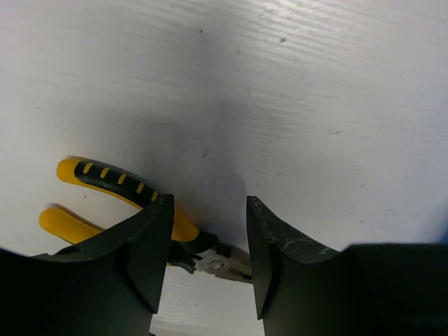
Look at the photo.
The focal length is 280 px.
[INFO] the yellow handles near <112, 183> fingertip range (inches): 2.0
